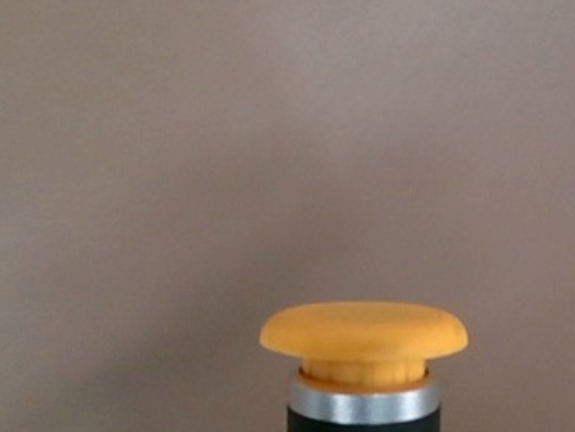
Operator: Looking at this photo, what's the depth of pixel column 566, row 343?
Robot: 39.7 cm
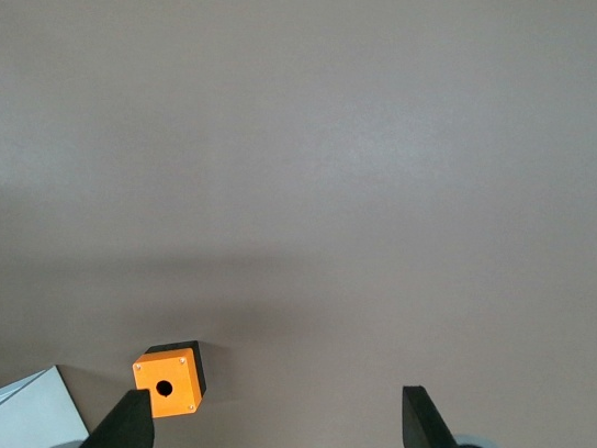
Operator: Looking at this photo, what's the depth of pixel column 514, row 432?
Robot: 60.5 cm
